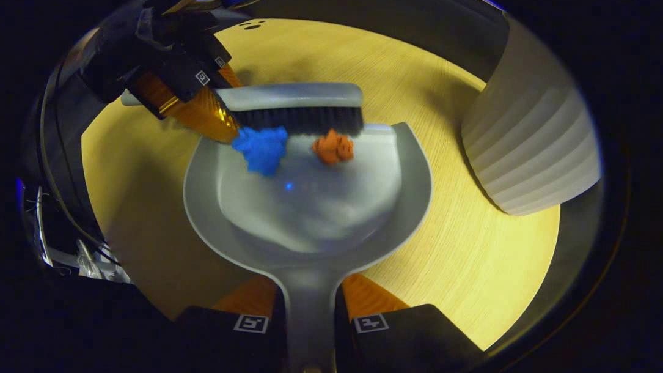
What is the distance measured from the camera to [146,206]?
0.157m

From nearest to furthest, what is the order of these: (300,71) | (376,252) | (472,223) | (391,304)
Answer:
(391,304), (376,252), (472,223), (300,71)

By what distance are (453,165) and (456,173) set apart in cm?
1.3

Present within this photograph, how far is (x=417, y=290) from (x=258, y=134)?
219mm

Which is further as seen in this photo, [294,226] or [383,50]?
[383,50]

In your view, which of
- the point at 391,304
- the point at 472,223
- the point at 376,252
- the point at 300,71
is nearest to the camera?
the point at 391,304

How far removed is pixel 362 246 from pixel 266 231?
0.082m

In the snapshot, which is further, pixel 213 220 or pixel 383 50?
pixel 383 50

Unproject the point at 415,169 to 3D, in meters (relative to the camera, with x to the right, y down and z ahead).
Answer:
(0.075, -0.016, 0.161)

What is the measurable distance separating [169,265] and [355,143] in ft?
0.800

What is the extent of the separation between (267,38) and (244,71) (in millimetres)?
183

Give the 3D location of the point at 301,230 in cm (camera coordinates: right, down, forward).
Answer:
(-2.5, 4.2, 16.0)

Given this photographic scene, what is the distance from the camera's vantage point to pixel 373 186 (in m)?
0.176

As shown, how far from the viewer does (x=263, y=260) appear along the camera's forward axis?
132mm

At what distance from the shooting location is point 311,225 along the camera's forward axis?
0.162 meters

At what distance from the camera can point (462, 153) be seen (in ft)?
0.695

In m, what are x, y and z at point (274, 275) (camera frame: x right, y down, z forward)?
(-0.034, 0.064, 0.107)

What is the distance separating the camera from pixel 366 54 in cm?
28.9

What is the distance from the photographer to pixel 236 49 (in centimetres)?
28.9

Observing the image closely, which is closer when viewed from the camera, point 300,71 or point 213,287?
point 213,287

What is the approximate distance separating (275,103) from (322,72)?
16.5 cm

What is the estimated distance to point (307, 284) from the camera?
105mm

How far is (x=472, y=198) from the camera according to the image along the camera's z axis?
0.615 ft
